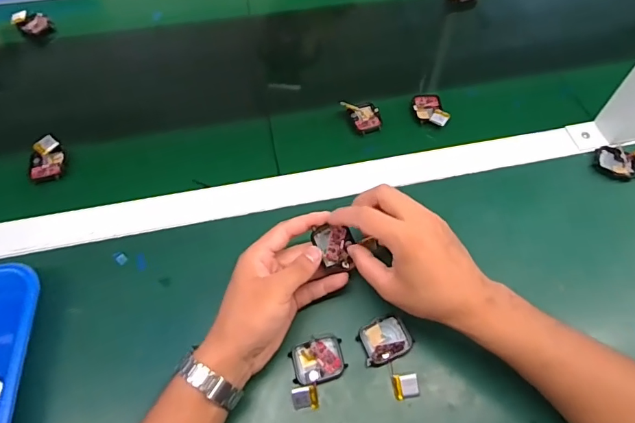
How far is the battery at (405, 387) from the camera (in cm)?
39.6
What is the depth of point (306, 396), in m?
0.39
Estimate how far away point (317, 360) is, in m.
0.40
